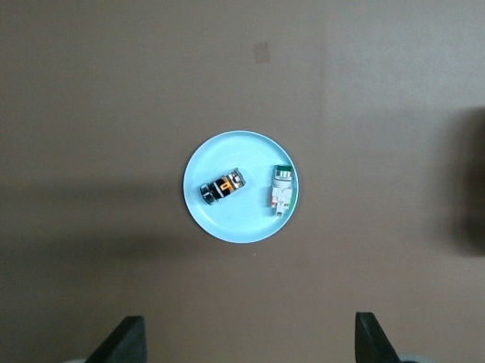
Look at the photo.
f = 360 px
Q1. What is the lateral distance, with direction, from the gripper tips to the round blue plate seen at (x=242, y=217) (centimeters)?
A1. Left 4.6 cm

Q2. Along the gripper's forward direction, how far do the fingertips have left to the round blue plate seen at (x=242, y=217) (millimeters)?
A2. 432 mm

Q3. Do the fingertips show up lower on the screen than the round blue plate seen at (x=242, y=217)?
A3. Yes

